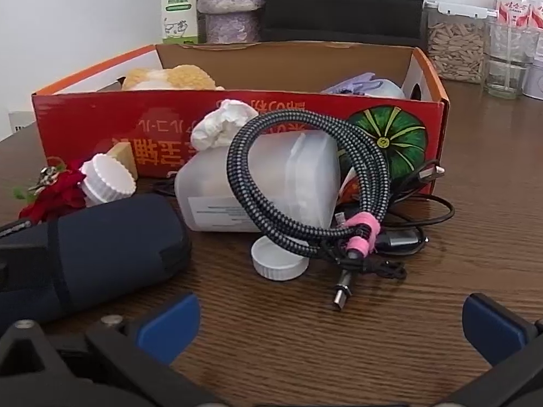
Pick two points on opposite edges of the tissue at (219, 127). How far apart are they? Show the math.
Physical span ≈ 4.0 cm
Edges: (197, 150), (245, 103)
Span in the image = √((245 - 197)² + (150 - 103)²) = 67 px
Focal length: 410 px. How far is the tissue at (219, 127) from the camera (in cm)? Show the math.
Depth = focal length × physical span / span in the image = 410 × 4.0 / 67 = 24.5 cm
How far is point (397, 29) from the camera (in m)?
0.587
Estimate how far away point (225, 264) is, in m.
0.212
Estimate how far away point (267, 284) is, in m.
0.200
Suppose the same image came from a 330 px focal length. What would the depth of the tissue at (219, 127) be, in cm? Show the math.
Depth = focal length × physical span / span in the image = 330 × 4.0 / 67 = 19.7 cm
